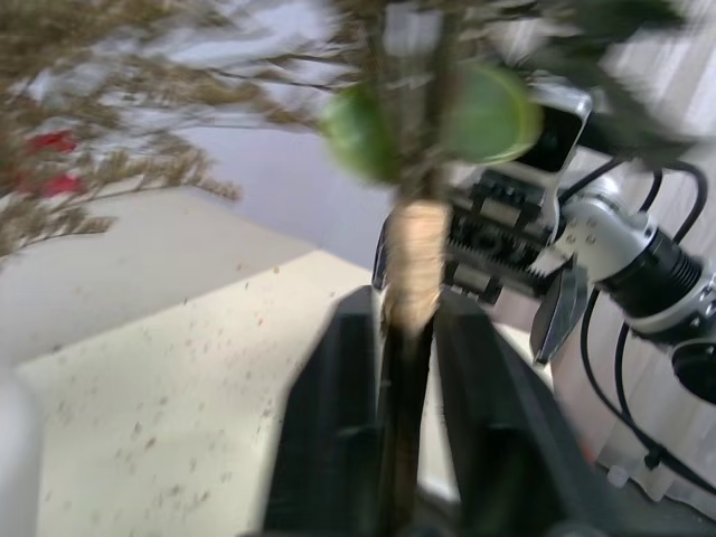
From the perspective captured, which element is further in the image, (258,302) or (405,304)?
(258,302)

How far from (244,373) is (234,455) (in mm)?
96

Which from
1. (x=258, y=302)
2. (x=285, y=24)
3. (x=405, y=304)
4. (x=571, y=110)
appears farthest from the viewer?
(x=258, y=302)

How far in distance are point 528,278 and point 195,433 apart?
23.0 centimetres

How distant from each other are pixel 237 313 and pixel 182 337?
0.08 meters

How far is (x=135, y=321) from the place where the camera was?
1.276 ft

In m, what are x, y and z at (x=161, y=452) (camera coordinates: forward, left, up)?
(0.264, 0.120, -0.110)

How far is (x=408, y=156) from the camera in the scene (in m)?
0.08

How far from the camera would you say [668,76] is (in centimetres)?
90.3

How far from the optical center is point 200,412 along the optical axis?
12.16 inches

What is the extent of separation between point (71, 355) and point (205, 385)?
100 mm

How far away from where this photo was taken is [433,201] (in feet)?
0.28

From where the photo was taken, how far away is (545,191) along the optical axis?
21.6 centimetres

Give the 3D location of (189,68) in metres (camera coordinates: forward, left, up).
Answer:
(0.123, 0.048, 0.058)

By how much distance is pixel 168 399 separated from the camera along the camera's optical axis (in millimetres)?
310

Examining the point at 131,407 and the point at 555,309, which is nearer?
the point at 555,309

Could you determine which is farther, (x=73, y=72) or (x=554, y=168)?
(x=554, y=168)

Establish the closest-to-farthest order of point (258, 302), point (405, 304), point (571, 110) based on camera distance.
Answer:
1. point (405, 304)
2. point (571, 110)
3. point (258, 302)

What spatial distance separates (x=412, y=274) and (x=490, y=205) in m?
0.15

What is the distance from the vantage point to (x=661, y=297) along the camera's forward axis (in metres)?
0.29

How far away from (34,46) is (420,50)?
0.10 m

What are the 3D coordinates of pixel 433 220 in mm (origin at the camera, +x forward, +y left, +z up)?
(87, -15, 10)

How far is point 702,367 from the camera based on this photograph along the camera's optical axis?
291 millimetres
